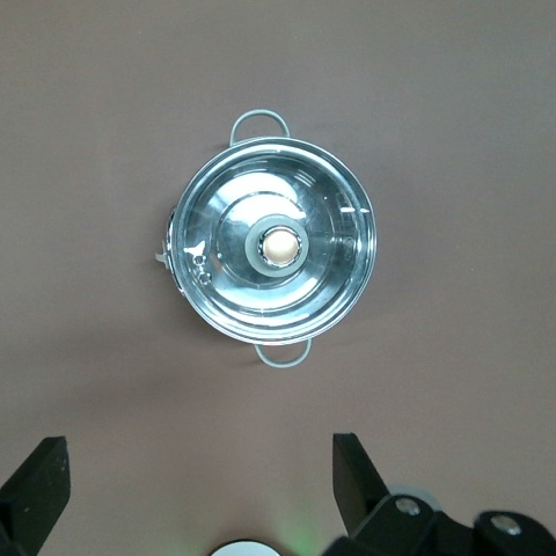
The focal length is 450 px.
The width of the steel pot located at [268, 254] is 9.7in.
